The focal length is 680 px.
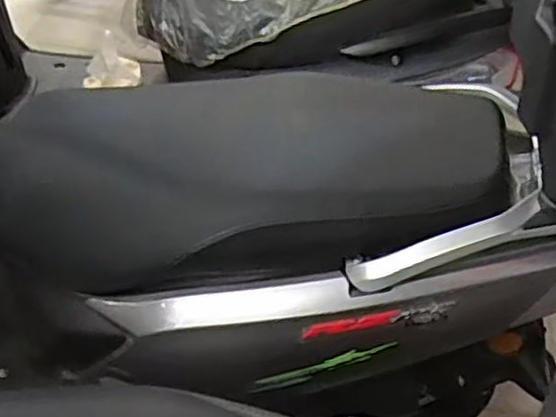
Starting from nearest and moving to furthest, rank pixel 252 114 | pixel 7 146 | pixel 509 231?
pixel 509 231, pixel 252 114, pixel 7 146

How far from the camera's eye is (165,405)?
597 millimetres

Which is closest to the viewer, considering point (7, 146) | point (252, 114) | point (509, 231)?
point (509, 231)

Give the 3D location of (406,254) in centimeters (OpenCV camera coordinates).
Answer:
(16.0, 5.8, 83.6)

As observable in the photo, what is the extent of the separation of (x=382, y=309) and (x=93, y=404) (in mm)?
402

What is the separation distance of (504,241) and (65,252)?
59.6 cm

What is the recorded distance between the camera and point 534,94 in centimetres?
72.3

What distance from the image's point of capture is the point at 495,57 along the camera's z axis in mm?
1267

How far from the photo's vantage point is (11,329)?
124.5 cm

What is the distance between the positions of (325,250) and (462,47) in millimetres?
608

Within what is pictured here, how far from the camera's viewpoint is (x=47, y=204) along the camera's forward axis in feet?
3.233

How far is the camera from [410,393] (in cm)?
108.3

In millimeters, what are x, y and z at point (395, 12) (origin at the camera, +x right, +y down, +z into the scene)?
(213, -350, 1243)

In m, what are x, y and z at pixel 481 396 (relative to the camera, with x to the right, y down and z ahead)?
(0.347, 0.319, 1.123)

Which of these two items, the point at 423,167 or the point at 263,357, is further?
the point at 263,357

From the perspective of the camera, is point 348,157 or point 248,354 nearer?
point 348,157

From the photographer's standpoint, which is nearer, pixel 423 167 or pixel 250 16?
pixel 423 167

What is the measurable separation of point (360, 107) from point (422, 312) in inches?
11.13

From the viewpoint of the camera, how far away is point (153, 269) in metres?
0.932

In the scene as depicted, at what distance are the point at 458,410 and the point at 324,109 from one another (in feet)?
1.942

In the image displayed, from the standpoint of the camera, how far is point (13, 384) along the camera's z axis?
122.9 centimetres

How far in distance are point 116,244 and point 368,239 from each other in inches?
13.80

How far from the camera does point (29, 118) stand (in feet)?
3.301
